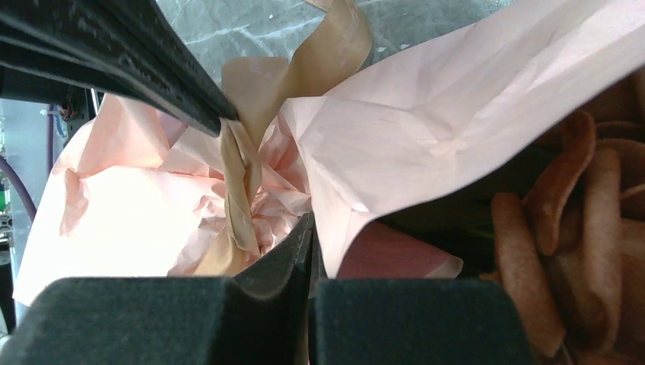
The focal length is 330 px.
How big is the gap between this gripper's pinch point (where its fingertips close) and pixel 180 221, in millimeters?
63

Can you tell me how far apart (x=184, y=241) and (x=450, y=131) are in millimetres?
126

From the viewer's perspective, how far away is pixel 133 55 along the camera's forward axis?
0.086 metres

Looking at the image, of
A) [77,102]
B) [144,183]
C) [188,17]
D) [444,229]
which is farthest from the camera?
[77,102]

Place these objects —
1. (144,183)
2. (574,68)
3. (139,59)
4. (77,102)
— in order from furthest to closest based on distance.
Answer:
(77,102), (144,183), (139,59), (574,68)

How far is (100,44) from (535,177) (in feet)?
0.406

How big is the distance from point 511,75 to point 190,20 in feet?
0.738

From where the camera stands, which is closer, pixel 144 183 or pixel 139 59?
pixel 139 59

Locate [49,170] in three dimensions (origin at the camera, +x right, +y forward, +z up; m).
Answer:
(-0.374, 0.437, 0.014)

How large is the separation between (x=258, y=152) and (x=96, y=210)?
4.57 inches

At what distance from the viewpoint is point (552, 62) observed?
2.62 inches

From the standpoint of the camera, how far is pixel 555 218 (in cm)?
8.2

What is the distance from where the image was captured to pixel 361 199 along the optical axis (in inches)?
2.90

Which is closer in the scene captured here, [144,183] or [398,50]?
[398,50]

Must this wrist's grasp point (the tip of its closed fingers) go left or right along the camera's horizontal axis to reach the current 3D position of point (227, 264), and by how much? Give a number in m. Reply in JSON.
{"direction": "left", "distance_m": 0.038}

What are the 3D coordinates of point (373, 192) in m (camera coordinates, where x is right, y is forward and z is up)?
(0.010, 0.074, -0.002)

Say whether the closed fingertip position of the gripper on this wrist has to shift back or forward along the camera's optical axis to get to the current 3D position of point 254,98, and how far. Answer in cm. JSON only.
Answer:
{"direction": "back", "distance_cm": 2.6}

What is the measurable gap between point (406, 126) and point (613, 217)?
51mm

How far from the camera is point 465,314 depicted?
0.101ft

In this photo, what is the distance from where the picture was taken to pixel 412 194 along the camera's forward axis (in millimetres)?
71

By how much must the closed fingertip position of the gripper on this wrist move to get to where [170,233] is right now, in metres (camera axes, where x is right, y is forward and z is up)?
(-0.069, 0.006, -0.006)

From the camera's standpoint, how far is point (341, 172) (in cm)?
8.0

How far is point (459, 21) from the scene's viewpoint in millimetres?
118

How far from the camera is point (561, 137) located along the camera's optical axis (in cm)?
9.3

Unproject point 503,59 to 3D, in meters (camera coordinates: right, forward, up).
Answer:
(0.043, 0.080, 0.029)

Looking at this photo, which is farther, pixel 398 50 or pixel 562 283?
pixel 398 50

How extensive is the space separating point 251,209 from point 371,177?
7.8 centimetres
